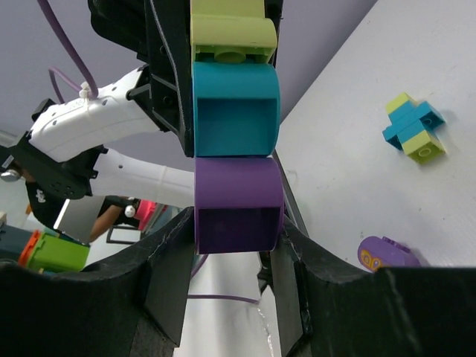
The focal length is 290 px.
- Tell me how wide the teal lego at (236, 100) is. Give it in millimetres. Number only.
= 32
